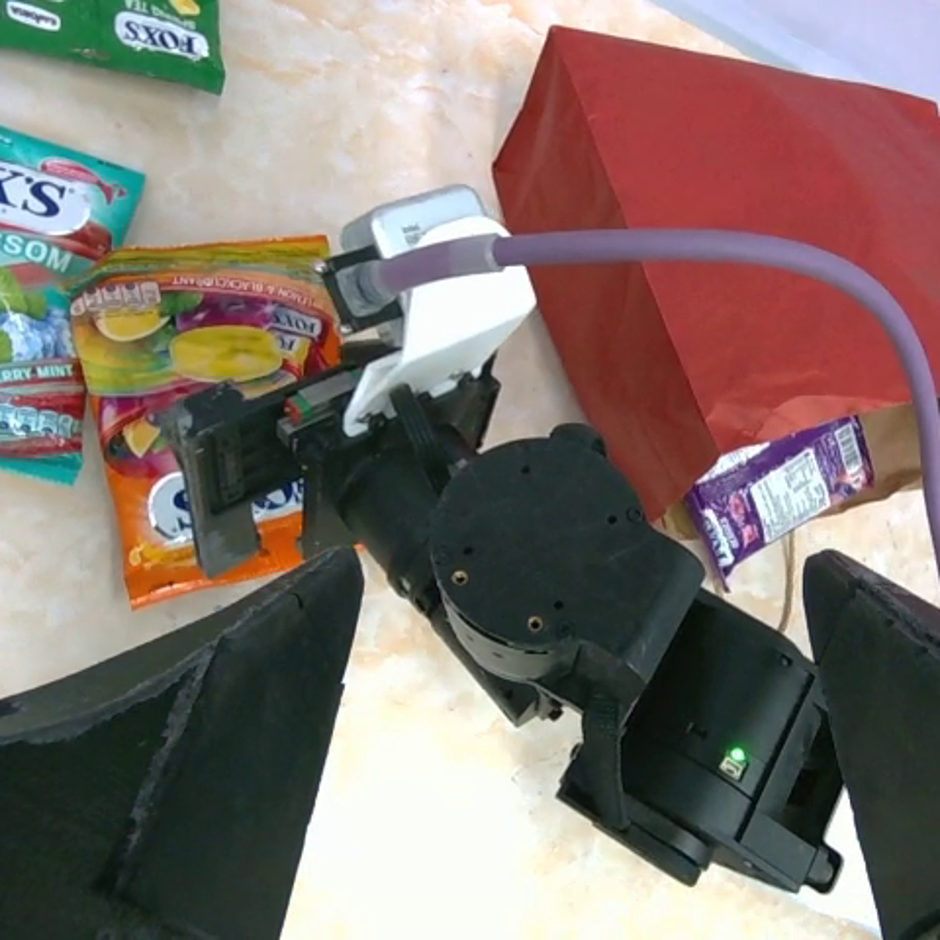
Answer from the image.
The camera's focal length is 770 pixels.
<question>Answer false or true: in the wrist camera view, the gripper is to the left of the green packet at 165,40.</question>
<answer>false</answer>
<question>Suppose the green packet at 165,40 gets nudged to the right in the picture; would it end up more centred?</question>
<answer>yes</answer>
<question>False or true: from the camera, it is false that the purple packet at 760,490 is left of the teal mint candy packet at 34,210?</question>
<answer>true</answer>
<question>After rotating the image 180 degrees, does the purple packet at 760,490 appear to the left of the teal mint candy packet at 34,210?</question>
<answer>yes</answer>
